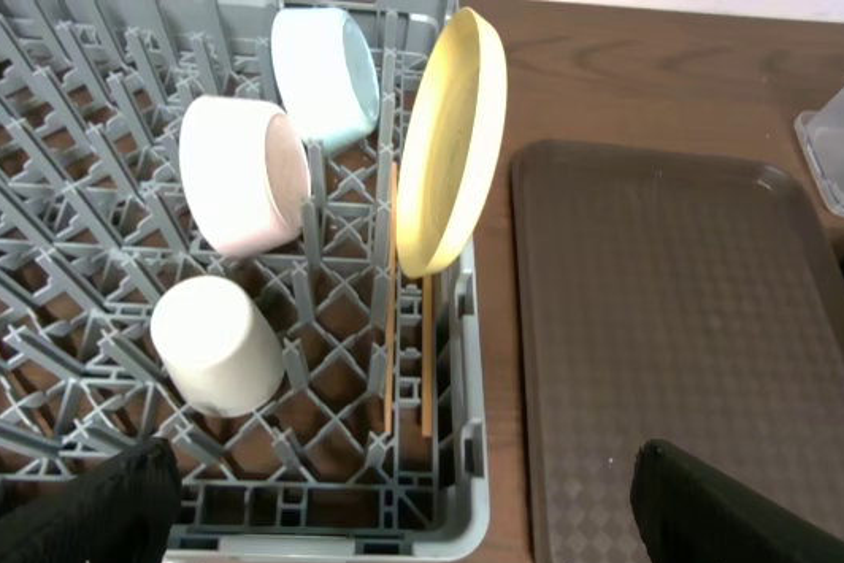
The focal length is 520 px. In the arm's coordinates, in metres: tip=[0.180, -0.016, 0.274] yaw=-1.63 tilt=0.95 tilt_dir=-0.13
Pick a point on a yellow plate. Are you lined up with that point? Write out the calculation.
Yellow plate: at (457, 118)
Spot straight below the gripper: (357, 535)
Error right in the picture ≈ 0.060 m
Error up in the picture ≈ 0.281 m
Picture right, in the arm's axes = (cos(yaw), sin(yaw)) = (cos(-1.63), sin(-1.63)) = (-0.059, -0.998)
Picture up, in the arm's axes = (-sin(yaw), cos(yaw)) = (0.998, -0.059)
Move = error right × picture right + error up × picture up = 0.060 × (-0.059, -0.998) + 0.281 × (0.998, -0.059) = (0.277, -0.076) m
Target = tip + move = (0.180, -0.016) + (0.277, -0.076) = (0.457, -0.092) m
Distance to move = √(0.277² + (-0.076)²) = 0.287 m
Lined up (within 0.02 m)? 0.287 ≥ 0.02, so no
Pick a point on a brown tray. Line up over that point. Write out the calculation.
Brown tray: at (698, 348)
Spot straight below the gripper: (357, 535)
Error right in the picture ≈ 0.281 m
Error up in the picture ≈ 0.145 m
Picture right, in the arm's axes = (cos(yaw), sin(yaw)) = (cos(-1.63), sin(-1.63)) = (-0.059, -0.998)
Picture up, in the arm's axes = (-sin(yaw), cos(yaw)) = (0.998, -0.059)
Move = error right × picture right + error up × picture up = 0.281 × (-0.059, -0.998) + 0.145 × (0.998, -0.059) = (0.128, -0.289) m
Target = tip + move = (0.180, -0.016) + (0.128, -0.289) = (0.308, -0.305) m
Distance to move = √(0.128² + (-0.289)²) = 0.316 m
Lined up already (within 0.02 m)? 0.316 ≥ 0.02, so no
